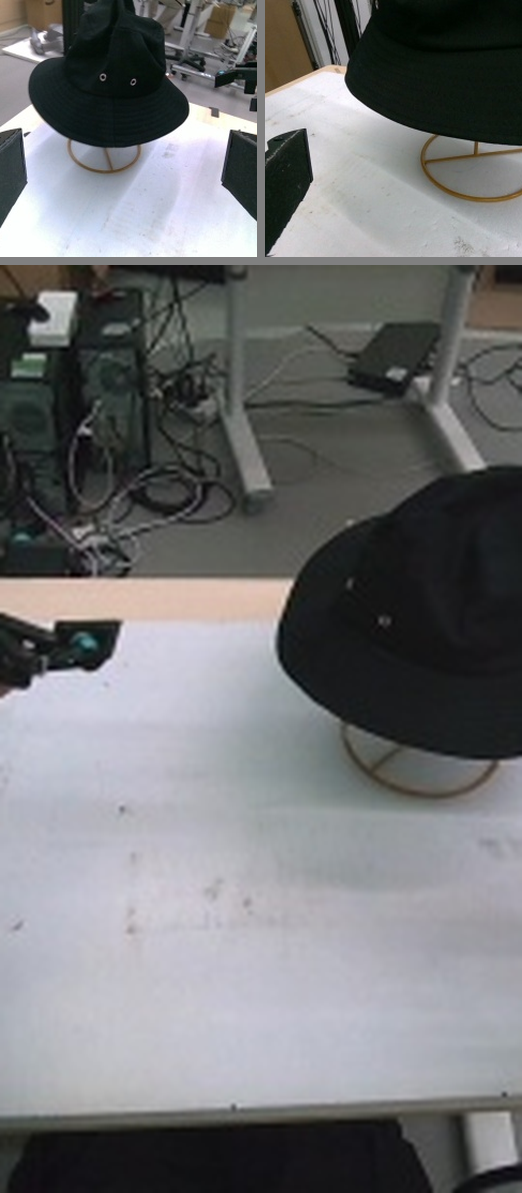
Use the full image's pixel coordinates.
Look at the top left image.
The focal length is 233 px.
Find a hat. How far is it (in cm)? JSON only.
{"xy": [109, 80], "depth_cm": 30.4}
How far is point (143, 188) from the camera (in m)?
0.431
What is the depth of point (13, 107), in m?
1.641
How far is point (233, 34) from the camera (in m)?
2.863
